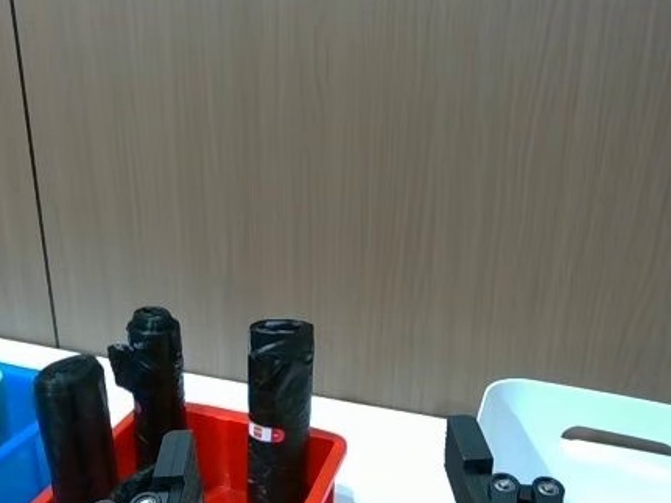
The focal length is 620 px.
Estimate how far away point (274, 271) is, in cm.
62.9
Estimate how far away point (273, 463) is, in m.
0.432
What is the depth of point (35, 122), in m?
0.663
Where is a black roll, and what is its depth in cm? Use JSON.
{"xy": [281, 358], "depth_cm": 41.5}
